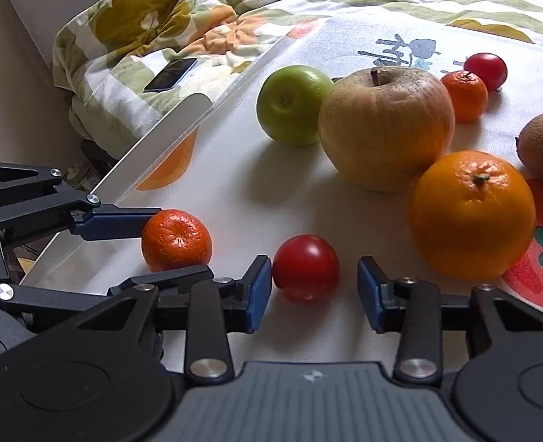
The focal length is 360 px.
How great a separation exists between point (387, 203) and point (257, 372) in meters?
0.147

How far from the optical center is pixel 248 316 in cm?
9.9

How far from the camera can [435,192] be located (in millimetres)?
134

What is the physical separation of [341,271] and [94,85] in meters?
0.835

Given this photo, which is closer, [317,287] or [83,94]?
[317,287]

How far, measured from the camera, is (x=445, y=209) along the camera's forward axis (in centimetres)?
12.9

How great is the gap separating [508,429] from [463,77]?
0.710 feet

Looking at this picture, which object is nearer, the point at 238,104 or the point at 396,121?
the point at 396,121

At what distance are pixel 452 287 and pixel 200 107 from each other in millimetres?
201

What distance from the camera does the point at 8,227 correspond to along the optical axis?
12.2 cm

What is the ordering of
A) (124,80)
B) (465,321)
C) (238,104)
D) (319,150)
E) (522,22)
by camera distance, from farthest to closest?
(124,80) > (522,22) > (238,104) > (319,150) > (465,321)

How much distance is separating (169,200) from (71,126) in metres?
1.058

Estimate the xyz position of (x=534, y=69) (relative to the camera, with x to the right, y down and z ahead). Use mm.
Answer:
(219, -123, 218)

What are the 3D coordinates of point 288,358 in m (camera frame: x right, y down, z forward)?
(0.007, 0.063, 0.154)

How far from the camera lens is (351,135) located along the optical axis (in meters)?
0.161

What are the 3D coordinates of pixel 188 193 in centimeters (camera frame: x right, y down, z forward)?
(-5.6, -1.7, 23.3)

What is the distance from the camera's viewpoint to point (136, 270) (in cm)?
20.5

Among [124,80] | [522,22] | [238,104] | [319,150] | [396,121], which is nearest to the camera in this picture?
[396,121]

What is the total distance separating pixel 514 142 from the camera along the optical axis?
0.185 metres

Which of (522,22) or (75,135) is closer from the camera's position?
(522,22)

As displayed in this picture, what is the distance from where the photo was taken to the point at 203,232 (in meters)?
0.183

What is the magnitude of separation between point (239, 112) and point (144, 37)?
28.71 inches

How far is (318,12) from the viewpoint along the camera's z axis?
773mm
